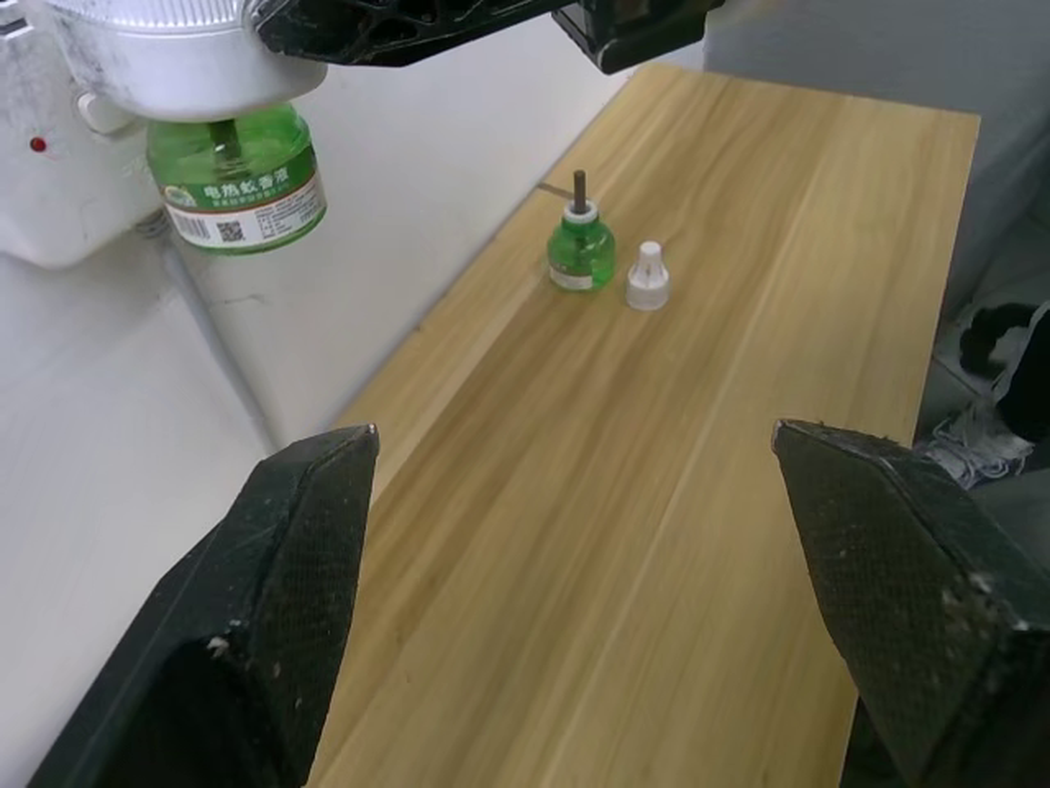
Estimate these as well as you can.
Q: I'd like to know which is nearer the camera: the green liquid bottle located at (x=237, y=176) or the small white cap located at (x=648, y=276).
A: green liquid bottle
